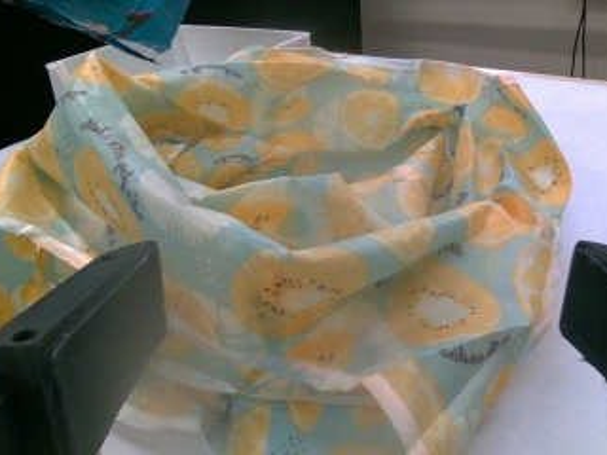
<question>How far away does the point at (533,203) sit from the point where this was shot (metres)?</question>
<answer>0.215</answer>
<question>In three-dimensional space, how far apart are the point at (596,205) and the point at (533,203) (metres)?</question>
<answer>0.080</answer>
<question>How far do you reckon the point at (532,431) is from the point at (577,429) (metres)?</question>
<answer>0.018</answer>
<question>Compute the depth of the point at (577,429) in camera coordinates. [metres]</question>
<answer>0.161</answer>
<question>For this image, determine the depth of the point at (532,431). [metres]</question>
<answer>0.164</answer>
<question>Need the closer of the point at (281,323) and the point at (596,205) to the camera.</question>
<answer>point at (281,323)</answer>
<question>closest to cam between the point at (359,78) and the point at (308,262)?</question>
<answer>point at (308,262)</answer>
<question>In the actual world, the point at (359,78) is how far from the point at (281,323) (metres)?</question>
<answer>0.224</answer>
